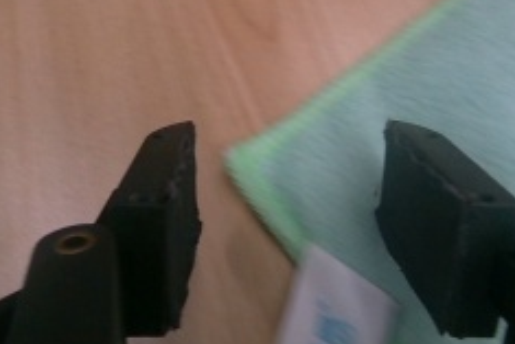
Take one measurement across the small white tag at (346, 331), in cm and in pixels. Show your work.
Actual size ≈ 2.3 cm
Edges: (284, 315), (383, 341)
Apparent size = sqrt((383 - 284)^2 + (341 - 315)^2) = 102 px
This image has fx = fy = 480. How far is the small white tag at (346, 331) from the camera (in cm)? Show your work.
Distance from the camera = focal length * actual size / apparent size = 480 * 2.3 / 102 = 10.8 cm
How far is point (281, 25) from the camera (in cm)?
14.5
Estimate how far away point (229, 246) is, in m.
0.119
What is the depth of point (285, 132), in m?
0.130
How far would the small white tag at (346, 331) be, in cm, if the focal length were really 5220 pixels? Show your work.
Distance from the camera = focal length * actual size / apparent size = 5220 * 2.3 / 102 = 117.7 cm
